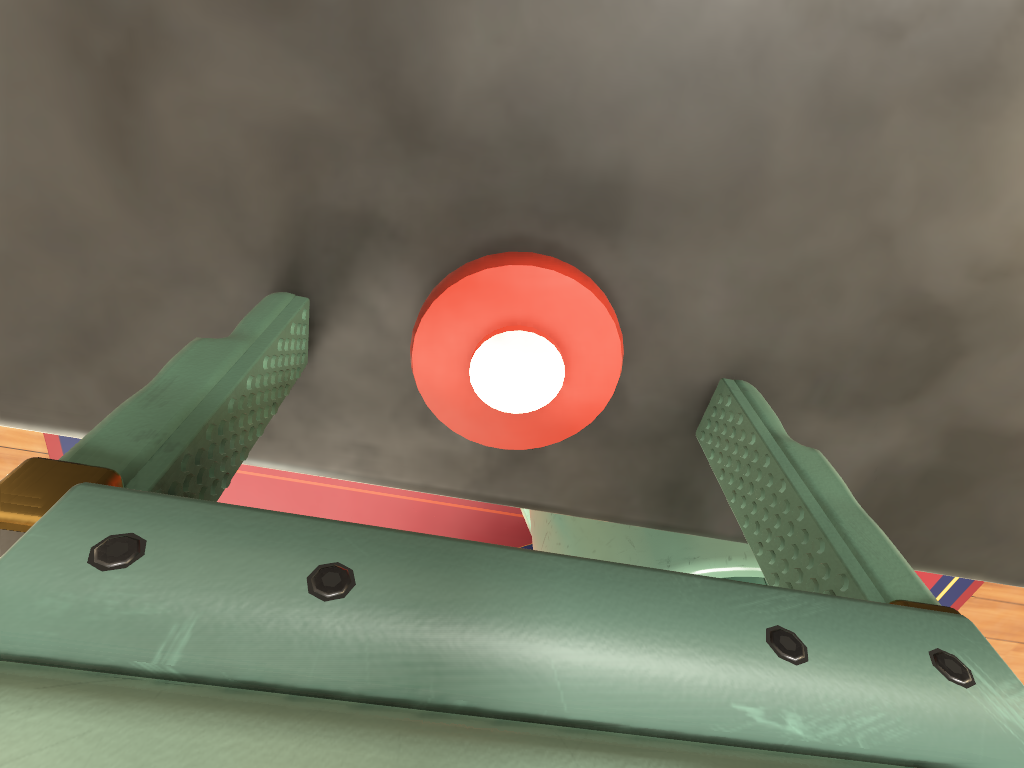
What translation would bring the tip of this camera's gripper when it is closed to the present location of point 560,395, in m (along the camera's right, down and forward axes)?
(0.012, 0.007, -0.005)

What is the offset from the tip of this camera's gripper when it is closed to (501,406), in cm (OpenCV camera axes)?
(-0.4, 1.0, -0.7)

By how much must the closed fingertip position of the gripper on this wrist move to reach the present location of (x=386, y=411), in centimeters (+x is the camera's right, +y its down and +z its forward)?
(-3.7, 1.2, 0.7)

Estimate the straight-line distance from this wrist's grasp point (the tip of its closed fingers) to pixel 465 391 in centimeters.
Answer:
1.6

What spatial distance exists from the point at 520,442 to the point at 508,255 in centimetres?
5.2

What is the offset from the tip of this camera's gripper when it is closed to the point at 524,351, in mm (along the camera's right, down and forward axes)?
(2, -4, -15)

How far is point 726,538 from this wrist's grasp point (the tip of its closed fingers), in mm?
96

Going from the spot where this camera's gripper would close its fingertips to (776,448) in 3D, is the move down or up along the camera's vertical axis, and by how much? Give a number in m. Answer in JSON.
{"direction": "down", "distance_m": 0.018}

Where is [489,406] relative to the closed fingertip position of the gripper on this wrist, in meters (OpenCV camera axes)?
(-0.007, 0.010, -0.004)

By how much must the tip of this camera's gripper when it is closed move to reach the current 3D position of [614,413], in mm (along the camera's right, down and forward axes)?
(28, 12, 7)

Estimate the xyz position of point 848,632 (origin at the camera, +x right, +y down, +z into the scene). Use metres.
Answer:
(0.040, 0.029, 0.066)

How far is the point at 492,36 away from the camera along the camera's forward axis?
11.3 centimetres

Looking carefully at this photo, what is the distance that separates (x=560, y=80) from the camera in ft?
0.38

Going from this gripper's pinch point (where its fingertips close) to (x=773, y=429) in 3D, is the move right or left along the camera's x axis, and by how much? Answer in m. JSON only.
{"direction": "right", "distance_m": 0.061}

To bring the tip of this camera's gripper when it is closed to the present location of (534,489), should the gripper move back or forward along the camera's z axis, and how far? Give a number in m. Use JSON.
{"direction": "forward", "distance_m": 0.022}

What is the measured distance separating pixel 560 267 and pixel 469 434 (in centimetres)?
5.3

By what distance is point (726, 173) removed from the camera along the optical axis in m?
0.13

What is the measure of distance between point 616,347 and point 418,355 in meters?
0.05

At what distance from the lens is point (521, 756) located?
4.6 centimetres

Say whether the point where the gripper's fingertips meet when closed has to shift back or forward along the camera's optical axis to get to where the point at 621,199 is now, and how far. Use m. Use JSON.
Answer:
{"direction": "back", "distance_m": 0.023}
